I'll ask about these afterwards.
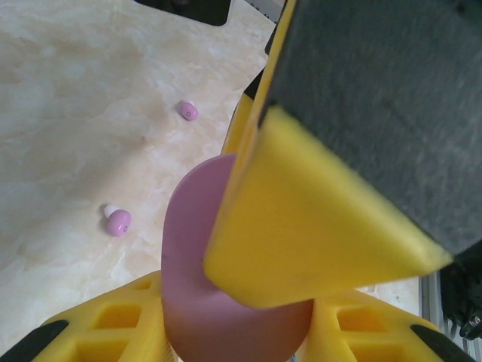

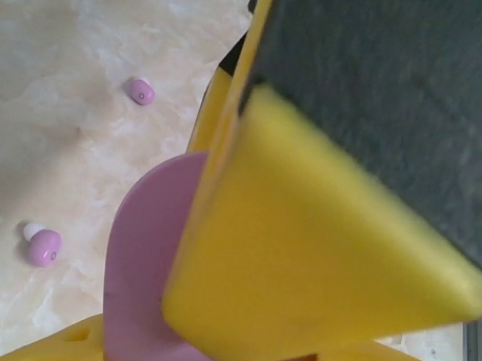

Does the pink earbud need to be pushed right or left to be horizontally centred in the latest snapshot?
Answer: right
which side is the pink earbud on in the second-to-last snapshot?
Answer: left
